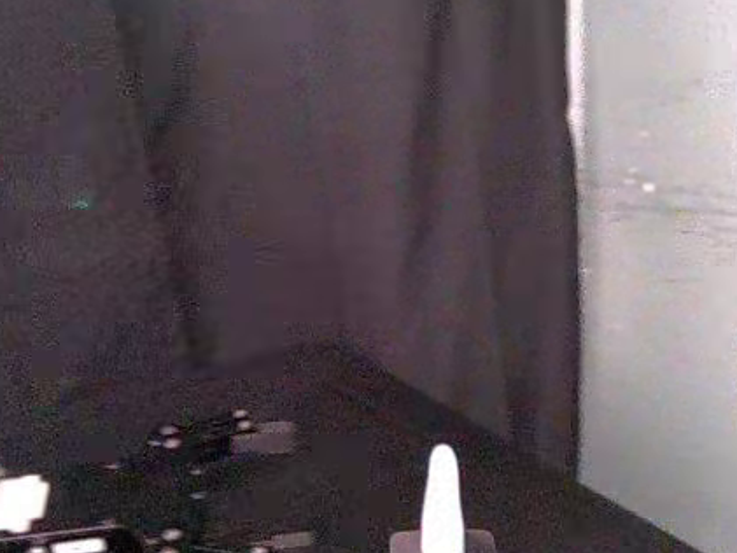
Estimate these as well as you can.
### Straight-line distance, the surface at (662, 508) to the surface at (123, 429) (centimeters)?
65.4 centimeters

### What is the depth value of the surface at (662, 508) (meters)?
0.850 meters

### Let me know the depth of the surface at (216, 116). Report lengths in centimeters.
76.4 centimeters

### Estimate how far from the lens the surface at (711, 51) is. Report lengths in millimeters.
681 millimeters

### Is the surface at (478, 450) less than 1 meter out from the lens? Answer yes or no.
yes

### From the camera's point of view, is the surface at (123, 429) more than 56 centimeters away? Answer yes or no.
yes

